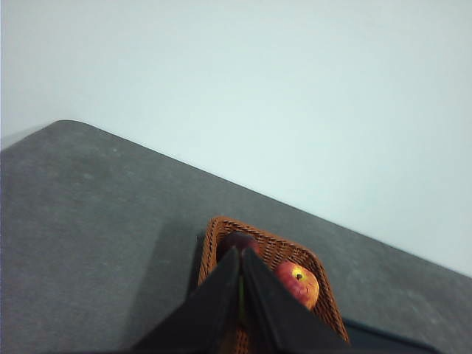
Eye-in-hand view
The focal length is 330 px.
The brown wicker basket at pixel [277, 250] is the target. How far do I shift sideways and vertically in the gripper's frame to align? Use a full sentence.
The gripper should go 6 centimeters to the right and 23 centimeters down.
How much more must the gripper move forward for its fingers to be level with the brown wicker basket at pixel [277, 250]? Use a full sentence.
The forward offset of the brown wicker basket at pixel [277, 250] from the gripper's fingertips along the tool axis is 36 centimeters.
